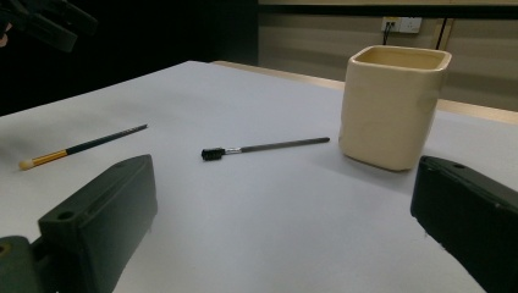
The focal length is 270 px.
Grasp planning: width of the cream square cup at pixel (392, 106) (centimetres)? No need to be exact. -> I'd say 8 centimetres.
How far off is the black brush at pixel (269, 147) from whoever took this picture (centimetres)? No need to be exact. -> I'd say 33 centimetres.
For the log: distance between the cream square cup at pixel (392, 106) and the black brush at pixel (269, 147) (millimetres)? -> Estimated: 147 millimetres.
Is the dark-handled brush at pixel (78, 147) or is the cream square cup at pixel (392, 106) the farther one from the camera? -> The dark-handled brush is the more distant one.
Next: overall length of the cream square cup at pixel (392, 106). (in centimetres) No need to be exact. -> Estimated 13 centimetres.
